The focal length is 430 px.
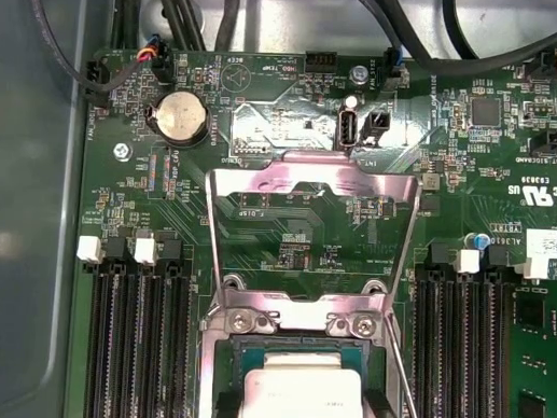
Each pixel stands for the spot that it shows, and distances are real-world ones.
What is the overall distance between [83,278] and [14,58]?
80 millimetres

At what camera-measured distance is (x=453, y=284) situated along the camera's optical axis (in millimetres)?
160

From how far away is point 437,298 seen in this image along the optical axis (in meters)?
0.16

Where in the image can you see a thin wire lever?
[402, 373]

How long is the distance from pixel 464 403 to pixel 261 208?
0.11 metres

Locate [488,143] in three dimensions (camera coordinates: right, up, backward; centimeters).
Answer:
(8.5, 2.6, -17.3)

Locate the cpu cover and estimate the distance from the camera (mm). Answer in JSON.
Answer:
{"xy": [222, 240], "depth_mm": 168}

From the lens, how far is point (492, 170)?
0.17m

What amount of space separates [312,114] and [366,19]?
58mm

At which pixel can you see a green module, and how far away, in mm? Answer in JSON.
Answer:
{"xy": [535, 370], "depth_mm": 141}

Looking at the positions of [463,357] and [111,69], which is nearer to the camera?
[463,357]

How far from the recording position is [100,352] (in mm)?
160

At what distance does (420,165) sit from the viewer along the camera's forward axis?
0.17 meters

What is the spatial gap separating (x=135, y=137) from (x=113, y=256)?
0.169 ft

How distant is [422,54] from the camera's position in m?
0.16

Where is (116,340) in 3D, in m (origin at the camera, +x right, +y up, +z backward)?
(-0.062, -0.051, -0.161)

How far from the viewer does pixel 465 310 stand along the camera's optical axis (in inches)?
6.27

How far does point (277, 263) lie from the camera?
167mm

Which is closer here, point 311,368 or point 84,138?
point 311,368
